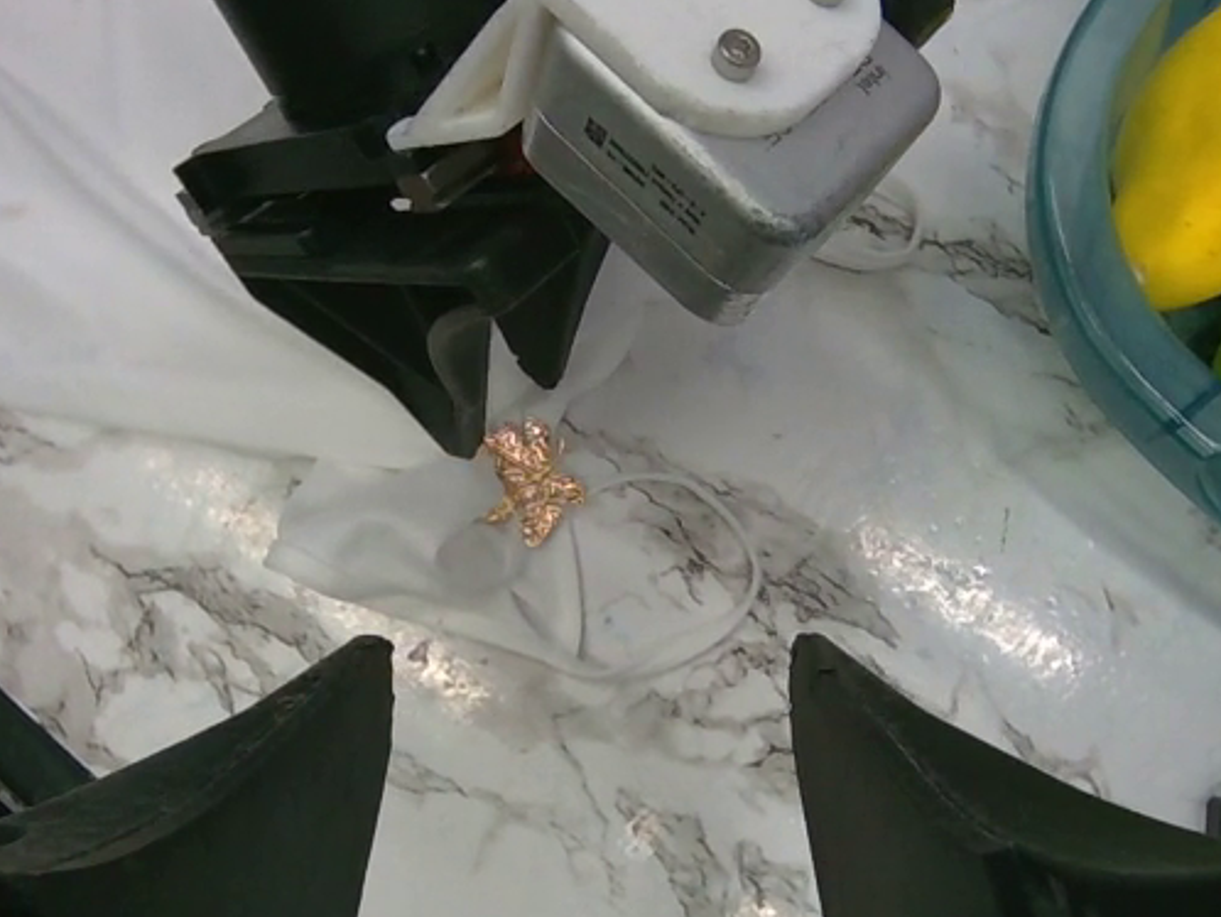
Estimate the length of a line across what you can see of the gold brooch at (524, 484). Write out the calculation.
True span ≈ 3.8 cm
Edges: (496, 430), (551, 534)
Span in pixels = √((551 − 496)² + (534 − 430)²) = 118 px
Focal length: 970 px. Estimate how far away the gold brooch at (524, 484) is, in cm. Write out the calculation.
Depth = focal length × true span ÷ span in pixels = 970 × 3.8 ÷ 118 = 31.2 cm
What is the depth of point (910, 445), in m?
0.302
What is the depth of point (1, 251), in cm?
35.0
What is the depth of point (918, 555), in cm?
30.0
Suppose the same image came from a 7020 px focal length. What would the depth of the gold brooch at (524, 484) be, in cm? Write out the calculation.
Depth = focal length × true span ÷ span in pixels = 7020 × 3.8 ÷ 118 = 226.1 cm
